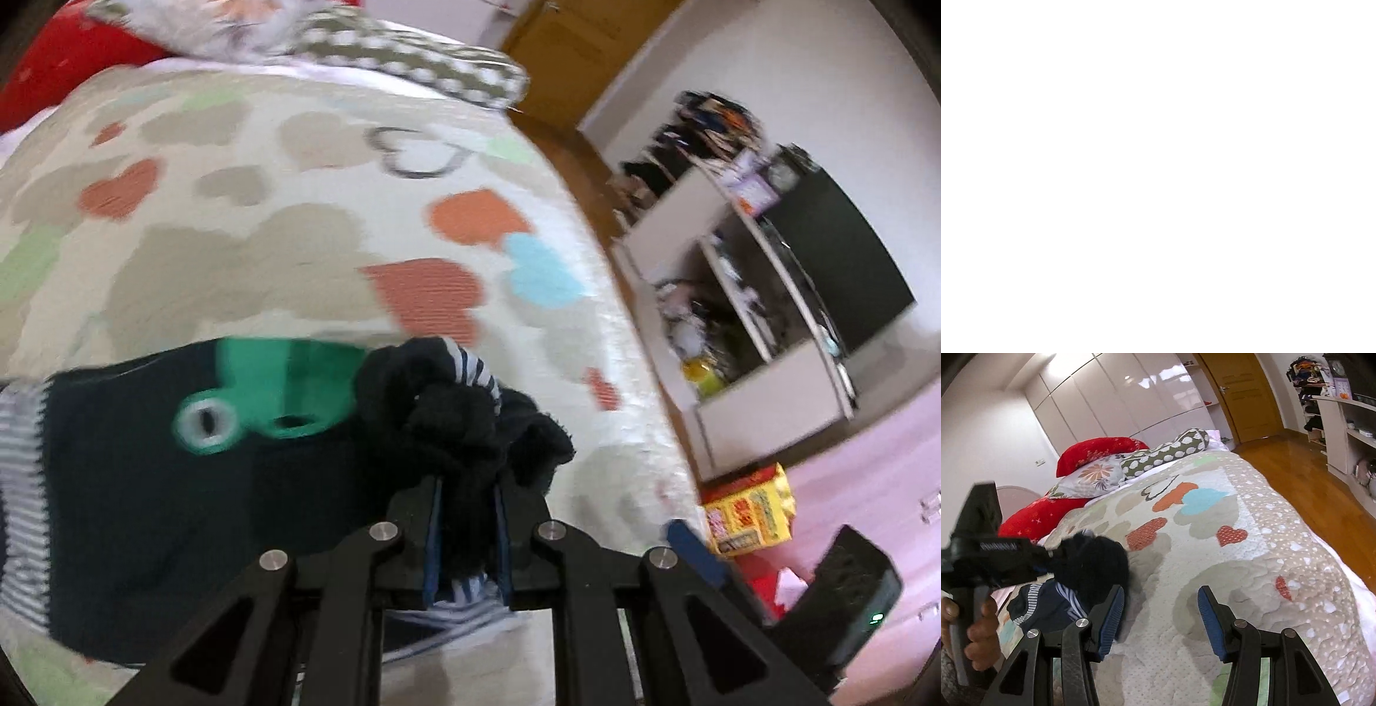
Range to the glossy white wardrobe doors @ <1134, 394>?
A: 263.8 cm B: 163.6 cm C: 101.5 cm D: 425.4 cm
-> B
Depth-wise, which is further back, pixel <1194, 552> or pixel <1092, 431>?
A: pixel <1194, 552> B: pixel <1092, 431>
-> B
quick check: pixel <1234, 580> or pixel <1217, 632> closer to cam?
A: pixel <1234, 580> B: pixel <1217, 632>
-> B
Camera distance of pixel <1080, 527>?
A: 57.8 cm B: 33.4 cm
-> A
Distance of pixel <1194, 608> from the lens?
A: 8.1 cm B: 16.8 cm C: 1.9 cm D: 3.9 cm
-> B
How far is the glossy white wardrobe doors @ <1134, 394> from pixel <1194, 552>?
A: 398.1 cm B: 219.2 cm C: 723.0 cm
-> B
